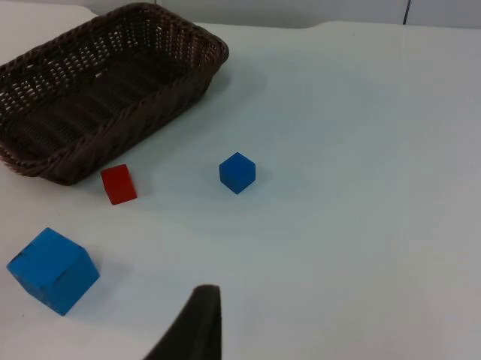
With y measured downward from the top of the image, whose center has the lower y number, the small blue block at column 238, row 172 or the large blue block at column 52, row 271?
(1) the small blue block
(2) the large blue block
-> (1)
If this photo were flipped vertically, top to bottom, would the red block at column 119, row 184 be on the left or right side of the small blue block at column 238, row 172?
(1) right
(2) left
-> (2)
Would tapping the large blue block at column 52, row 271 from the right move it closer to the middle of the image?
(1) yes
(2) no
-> (2)
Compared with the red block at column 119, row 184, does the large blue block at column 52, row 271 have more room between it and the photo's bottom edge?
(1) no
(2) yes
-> (1)
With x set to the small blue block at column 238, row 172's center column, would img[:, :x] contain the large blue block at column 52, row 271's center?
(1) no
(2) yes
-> (2)
